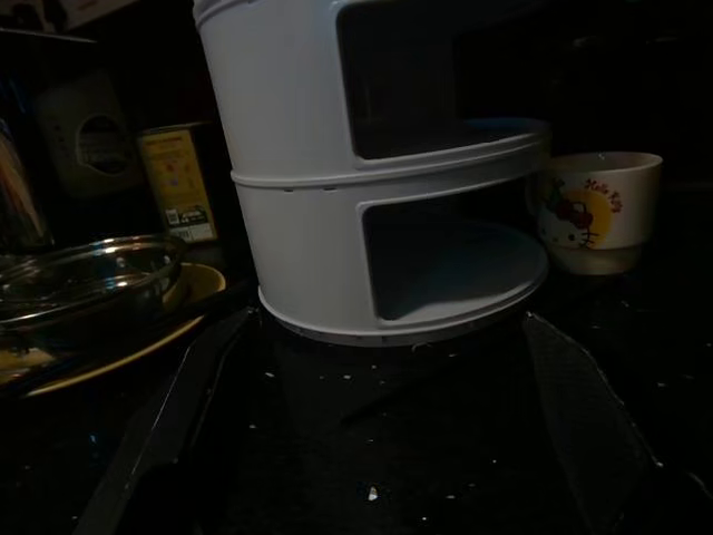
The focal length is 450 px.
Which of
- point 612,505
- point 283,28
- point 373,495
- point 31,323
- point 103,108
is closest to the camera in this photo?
point 612,505

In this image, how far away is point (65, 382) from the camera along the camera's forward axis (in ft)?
0.908

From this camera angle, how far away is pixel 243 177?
0.306 metres

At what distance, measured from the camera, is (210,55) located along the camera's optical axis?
0.292 metres

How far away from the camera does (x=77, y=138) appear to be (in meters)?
0.500

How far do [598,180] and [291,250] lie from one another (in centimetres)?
21.9

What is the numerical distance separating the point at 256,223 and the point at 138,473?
26.3 centimetres

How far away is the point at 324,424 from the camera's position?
0.236 meters

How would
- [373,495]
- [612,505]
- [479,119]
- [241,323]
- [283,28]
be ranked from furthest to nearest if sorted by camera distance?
[479,119] > [283,28] > [373,495] > [241,323] > [612,505]

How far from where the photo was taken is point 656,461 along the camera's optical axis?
0.062 meters

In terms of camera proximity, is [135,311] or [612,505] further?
[135,311]

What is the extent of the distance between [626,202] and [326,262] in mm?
216

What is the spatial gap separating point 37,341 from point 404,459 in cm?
25.0

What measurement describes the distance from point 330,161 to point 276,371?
0.137 meters

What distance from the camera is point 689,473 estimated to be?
0.198 feet

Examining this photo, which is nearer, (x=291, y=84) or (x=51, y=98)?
(x=291, y=84)

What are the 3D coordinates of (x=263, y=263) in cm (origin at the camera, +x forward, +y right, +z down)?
(33.2, -6.7, 0.3)

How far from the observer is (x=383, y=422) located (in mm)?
231

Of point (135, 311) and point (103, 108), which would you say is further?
point (103, 108)

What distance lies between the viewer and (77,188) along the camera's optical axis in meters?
0.507

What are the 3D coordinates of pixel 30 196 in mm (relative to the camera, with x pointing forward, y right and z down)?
(485, -349, -67)

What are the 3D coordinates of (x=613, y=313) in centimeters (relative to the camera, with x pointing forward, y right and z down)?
(29.5, 17.1, 3.6)

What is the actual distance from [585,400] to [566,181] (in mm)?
286
